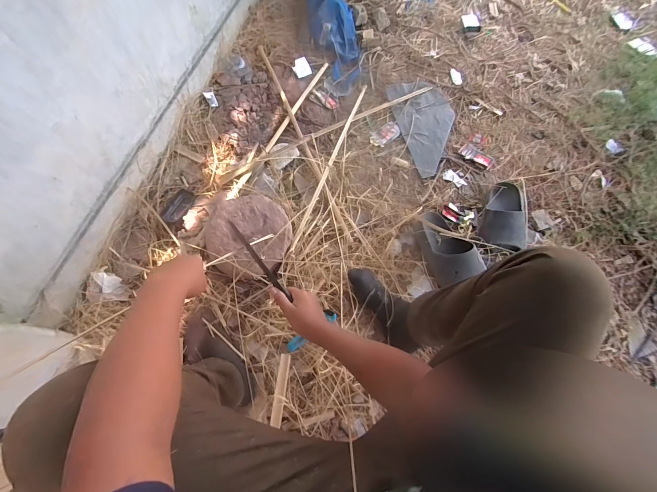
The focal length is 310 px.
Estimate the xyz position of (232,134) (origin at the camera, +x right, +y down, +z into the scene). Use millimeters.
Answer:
(-302, -352, 963)

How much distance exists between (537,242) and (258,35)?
1.138 meters

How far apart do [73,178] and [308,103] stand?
69.6 centimetres

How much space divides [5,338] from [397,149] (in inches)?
40.03

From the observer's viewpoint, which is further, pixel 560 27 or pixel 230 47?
pixel 560 27

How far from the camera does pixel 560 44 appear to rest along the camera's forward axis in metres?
1.125

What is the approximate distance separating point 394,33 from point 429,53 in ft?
0.518

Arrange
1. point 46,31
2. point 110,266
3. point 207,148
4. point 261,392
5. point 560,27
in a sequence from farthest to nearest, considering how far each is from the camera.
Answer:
point 560,27 → point 207,148 → point 110,266 → point 261,392 → point 46,31

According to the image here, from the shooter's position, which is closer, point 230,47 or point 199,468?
point 199,468

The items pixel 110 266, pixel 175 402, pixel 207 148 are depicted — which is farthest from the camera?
pixel 207 148

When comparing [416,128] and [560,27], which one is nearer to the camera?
[416,128]

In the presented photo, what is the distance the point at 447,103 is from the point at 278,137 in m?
0.593

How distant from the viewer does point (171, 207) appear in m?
0.859

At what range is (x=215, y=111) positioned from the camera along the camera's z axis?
964 mm

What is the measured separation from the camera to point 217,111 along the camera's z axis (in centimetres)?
96.6

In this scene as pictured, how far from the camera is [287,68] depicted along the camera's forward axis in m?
1.059

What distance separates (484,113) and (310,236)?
0.750 metres

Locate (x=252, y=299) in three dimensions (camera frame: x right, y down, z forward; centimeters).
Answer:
(-19.5, 13.9, 78.8)

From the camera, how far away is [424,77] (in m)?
1.089

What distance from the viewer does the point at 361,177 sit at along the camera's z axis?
0.954m

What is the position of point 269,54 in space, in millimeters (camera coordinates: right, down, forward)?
(-208, -679, 1078)

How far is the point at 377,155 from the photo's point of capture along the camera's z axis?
3.214 feet

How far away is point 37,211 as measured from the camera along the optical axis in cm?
59.1
